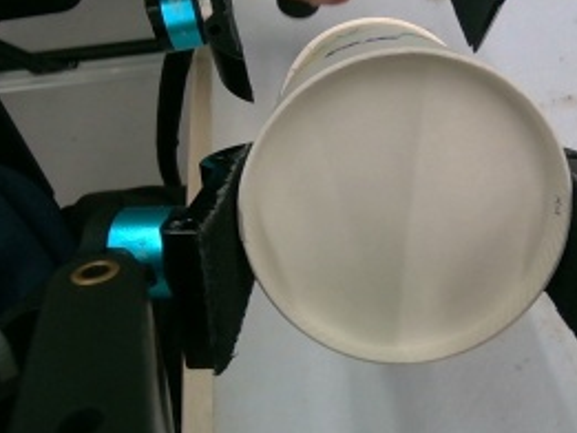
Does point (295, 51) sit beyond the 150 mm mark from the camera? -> Yes
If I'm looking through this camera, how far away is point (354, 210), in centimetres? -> Approximately 8.6 cm.
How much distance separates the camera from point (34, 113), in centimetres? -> 134.6 cm or so.
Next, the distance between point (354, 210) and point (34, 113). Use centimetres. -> 145.2 cm
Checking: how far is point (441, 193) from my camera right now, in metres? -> I'd estimate 0.083 m.
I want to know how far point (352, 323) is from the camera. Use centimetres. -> It's 9.3 cm away.
